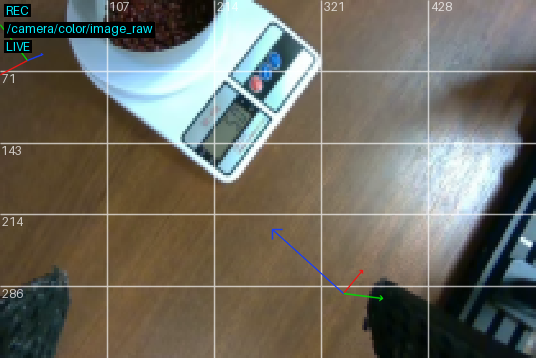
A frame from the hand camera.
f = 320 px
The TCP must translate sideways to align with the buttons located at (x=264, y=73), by 4 cm to the right.
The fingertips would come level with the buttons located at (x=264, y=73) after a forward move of 24 cm.
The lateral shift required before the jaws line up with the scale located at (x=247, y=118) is 2 cm to the right.
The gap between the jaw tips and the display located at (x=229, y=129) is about 21 cm.
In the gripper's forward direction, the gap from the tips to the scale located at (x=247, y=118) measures 22 cm.
